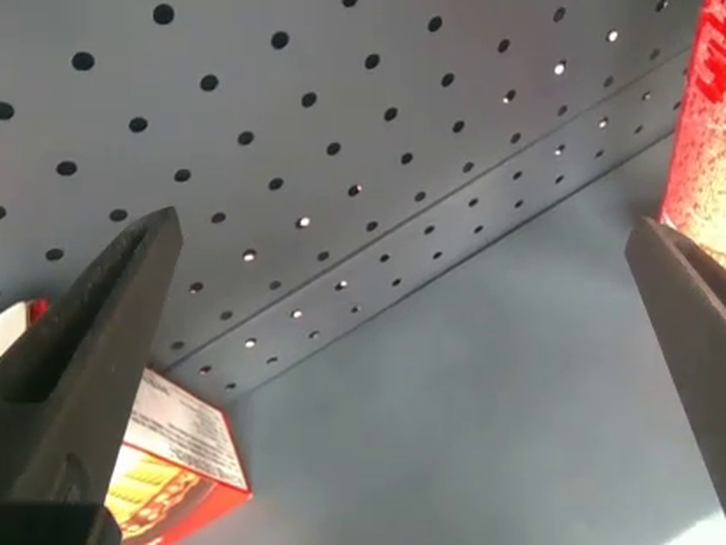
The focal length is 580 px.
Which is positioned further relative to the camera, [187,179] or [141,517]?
[141,517]

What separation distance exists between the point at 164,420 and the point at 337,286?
0.317 ft

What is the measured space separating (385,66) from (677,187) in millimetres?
124

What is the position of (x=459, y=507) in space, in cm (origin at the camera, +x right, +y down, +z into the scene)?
(4.1, 10.1, 25.0)

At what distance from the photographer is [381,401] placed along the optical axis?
283mm

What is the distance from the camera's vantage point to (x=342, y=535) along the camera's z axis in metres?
0.26

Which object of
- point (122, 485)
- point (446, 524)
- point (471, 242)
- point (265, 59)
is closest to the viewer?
point (265, 59)

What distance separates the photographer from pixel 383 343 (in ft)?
0.98

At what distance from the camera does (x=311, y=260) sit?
9.95 inches

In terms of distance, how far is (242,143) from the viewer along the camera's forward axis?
193 millimetres

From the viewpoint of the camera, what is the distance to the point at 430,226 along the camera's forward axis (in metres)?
0.28

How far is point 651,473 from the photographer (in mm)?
237

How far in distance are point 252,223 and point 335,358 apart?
104 millimetres

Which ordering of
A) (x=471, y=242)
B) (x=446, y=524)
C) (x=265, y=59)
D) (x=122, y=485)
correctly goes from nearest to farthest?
(x=265, y=59) < (x=122, y=485) < (x=446, y=524) < (x=471, y=242)

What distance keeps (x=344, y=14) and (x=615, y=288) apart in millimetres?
186

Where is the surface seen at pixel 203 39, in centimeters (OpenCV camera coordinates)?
(-4.5, -6.6, 16.2)

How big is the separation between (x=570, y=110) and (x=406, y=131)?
8.7 centimetres

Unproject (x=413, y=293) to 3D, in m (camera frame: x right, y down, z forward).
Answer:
(0.027, 0.011, 0.309)

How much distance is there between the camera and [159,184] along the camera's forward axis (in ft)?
0.62

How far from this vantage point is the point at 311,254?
250mm

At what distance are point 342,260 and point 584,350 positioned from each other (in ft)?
0.39

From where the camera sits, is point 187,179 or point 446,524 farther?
point 446,524

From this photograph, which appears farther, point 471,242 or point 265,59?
point 471,242
